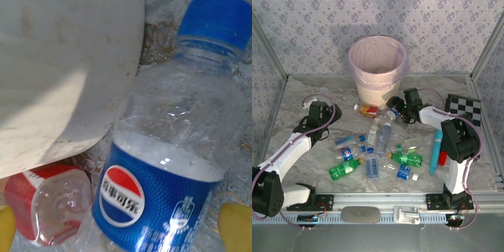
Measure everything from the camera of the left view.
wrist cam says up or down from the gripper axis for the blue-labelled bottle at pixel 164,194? up
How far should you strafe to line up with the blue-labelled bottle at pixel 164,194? 0.019 m right
